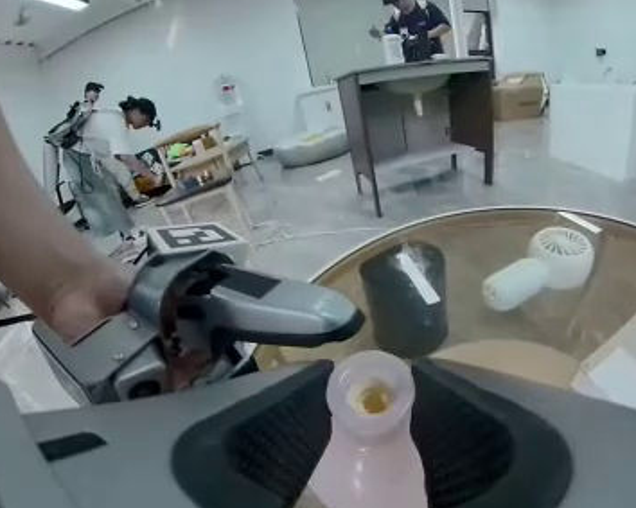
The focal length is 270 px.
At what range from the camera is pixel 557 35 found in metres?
2.91

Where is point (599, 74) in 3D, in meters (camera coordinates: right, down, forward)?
(4.749, -3.097, 2.492)

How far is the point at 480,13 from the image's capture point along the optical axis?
10.340 feet

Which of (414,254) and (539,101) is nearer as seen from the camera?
(414,254)

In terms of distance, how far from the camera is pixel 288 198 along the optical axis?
2.14m

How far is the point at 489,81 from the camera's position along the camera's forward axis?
3.621 ft

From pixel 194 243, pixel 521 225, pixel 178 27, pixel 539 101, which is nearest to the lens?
pixel 194 243

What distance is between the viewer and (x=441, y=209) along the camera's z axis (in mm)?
1343

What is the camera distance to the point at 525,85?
8.509 feet

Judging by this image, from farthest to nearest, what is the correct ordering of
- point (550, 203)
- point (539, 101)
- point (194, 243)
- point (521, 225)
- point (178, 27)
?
point (178, 27), point (539, 101), point (550, 203), point (521, 225), point (194, 243)

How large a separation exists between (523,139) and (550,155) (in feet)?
2.21

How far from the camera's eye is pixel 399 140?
5.460ft

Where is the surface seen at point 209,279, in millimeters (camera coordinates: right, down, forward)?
(-72, 17, 181)

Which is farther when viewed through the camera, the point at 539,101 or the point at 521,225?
the point at 539,101

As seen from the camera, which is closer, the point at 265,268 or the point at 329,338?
the point at 329,338

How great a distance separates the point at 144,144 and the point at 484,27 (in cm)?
601.8

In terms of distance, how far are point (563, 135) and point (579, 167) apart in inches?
11.32

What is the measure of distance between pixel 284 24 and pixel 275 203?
3071 millimetres

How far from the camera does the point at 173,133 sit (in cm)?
377.6

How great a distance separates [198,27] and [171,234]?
459.5 cm

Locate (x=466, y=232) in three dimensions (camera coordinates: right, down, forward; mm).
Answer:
(244, -33, 402)

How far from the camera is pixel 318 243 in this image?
140.0 cm

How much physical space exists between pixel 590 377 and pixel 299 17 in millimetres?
4654
